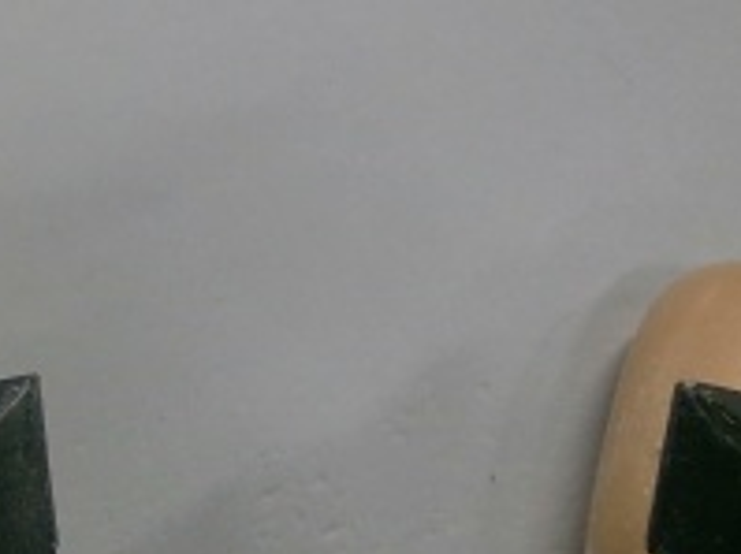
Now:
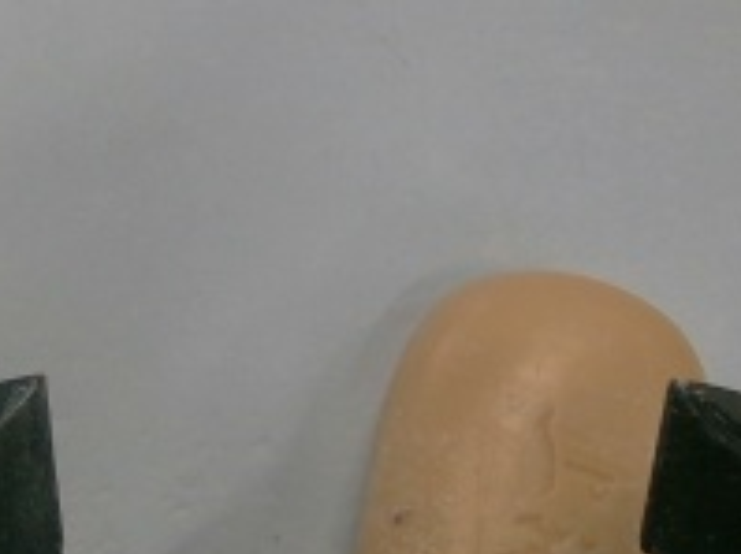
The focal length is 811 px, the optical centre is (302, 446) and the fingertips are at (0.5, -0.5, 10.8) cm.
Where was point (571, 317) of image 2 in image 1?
out of view
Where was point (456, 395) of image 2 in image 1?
[687, 368]
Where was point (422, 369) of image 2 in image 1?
[655, 343]
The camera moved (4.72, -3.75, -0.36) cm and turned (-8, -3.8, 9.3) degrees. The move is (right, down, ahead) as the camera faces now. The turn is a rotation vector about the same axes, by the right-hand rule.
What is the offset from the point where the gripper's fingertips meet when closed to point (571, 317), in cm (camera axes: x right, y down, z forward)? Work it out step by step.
In image 1: out of view, so can't triangulate
Depth ≈ 13.7 cm
Right of the camera = (x - centre x) · depth / focal length = (571 - 302) · 13.7 / 811 = 4.5 cm
Down from the camera = (y - centre y) · depth / focal length = (317 - 446) · 13.7 / 811 = -2.2 cm
Offset = (right, down, depth) - fingertips = (4.5, -2.2, 13.7) - (0.5, -0.5, 10.8) = (4.0, -1.7, 2.9) cm
Between the fingers? no
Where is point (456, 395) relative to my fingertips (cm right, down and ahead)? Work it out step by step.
In image 1: (687, 368)
Lens distortion: small
Without the rotation = (687, 368) rotated by (8, 3.8, -9.3) degrees = (739, 176)
Disparity in x = 739 - 456 = 283 px
Pixels from centre = 739 - 302 = 437 px
Depth = (focal length · move right - pixels from centre · move ahead) / disparity = (811 · 4.72 - 437 · (-0.36)) / 283 = (3827.92 - (-157.32)) / 283 = 3985.24 / 283 = 14.1 cm
Right of the camera = (x - centre x) · depth / focal length = (456 - 302) · 14.1 / 811 = 2.7 cm
Down from the camera = (y - centre y) · depth / focal length = (395 - 446) · 14.1 / 811 = -0.9 cm
Offset = (right, down, depth) - fingertips = (2.7, -0.9, 14.1) - (0.5, -0.5, 10.8) = (2.2, -0.4, 3.3) cm
Between the fingers? no
